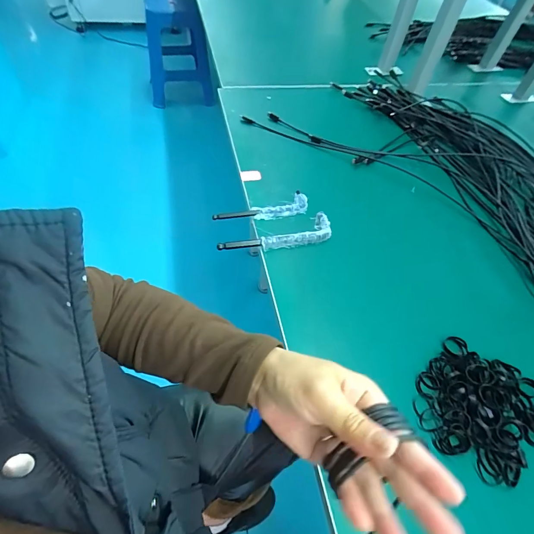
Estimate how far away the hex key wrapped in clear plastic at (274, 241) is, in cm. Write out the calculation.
Edges: (218, 250), (327, 217)
Physical size parallel to the image plane ~ 17.2 cm
Apparent size = sqrt((327 - 218)**2 + (250 - 217)**2) = 114 px
Focal length ~ 330 px
Distance from the camera = focal length * physical size / apparent size = 330 * 17.2 / 114 = 49.8 cm
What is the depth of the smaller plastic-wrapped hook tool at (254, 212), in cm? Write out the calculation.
Edges: (212, 219), (307, 201)
Physical size parallel to the image plane ~ 15.6 cm
Apparent size = sqrt((307 - 212)**2 + (219 - 201)**2) = 97 px
Distance from the camera = focal length * physical size / apparent size = 330 * 15.6 / 97 = 53.1 cm
